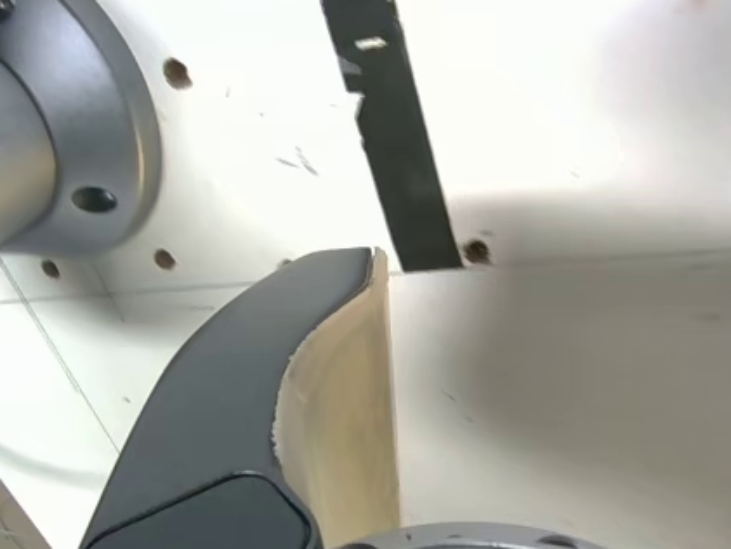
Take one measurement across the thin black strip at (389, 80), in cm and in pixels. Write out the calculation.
True span ≈ 1.8 cm
Endpoints: (352, 91), (412, 74)
Apparent span = sqrt((412 - 352)^2 + (91 - 74)^2) = 62 px
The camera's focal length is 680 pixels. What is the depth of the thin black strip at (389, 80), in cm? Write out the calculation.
Depth = focal length * true span / apparent span = 680 * 1.8 / 62 = 19.7 cm
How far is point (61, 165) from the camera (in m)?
0.210
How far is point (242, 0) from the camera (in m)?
0.183
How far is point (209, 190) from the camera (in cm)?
22.3
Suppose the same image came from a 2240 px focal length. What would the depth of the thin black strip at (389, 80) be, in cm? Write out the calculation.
Depth = focal length * true span / apparent span = 2240 * 1.8 / 62 = 65.0 cm
